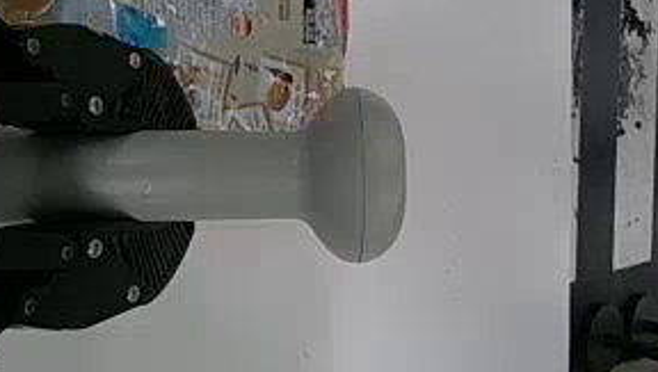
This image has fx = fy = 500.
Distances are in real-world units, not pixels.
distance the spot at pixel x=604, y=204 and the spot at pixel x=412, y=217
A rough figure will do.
About 2054 millimeters.
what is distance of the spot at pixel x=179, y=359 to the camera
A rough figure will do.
About 325 millimeters.
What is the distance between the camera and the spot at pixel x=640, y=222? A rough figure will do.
About 2354 millimeters.
